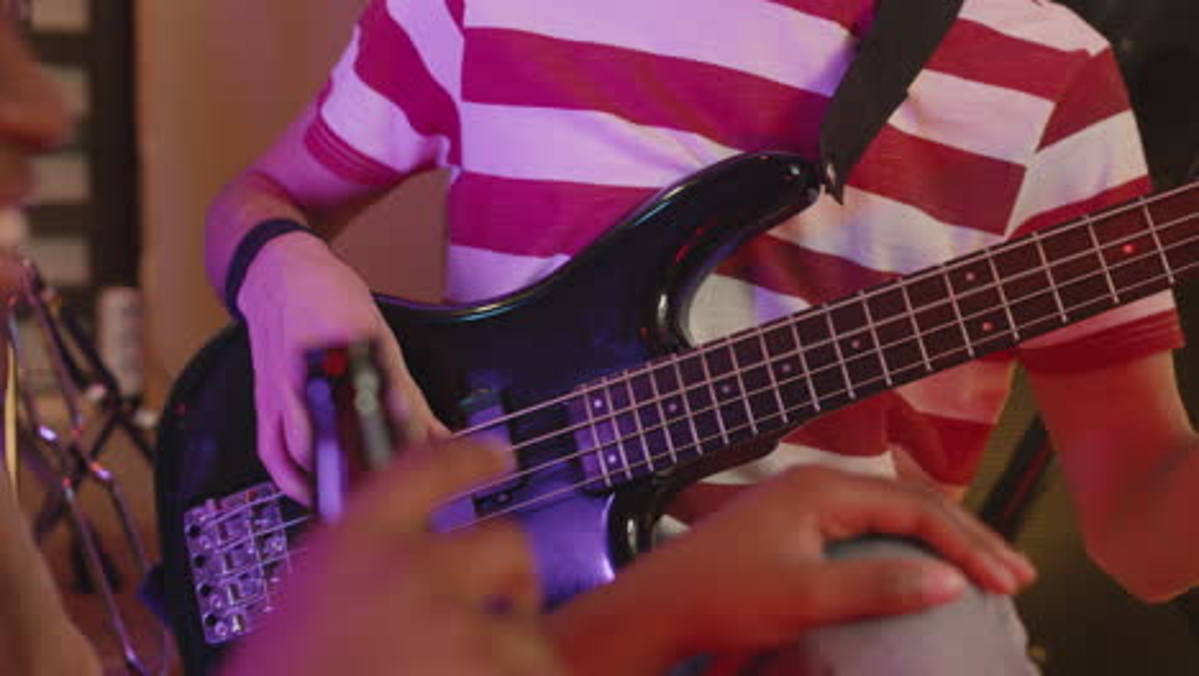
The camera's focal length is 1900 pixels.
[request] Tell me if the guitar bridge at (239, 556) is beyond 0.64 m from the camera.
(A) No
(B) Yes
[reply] (B) Yes
